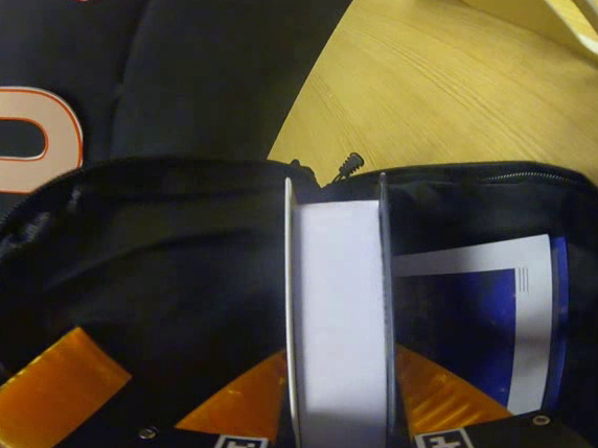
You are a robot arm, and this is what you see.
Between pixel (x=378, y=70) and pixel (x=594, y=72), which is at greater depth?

pixel (x=378, y=70)

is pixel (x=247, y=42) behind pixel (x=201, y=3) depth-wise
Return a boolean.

true

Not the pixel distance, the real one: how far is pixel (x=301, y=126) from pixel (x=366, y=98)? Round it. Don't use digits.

nineteen centimetres

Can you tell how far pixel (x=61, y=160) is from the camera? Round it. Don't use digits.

forty-nine centimetres

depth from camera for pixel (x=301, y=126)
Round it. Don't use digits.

fifty-eight centimetres

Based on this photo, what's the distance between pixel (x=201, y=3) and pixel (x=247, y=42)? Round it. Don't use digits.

eleven centimetres

